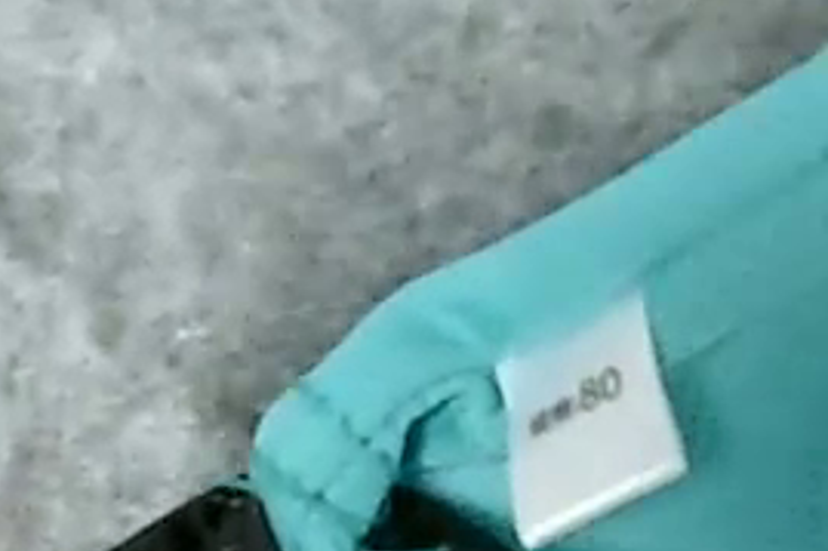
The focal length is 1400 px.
1 inch: is the white label wider than that?
no
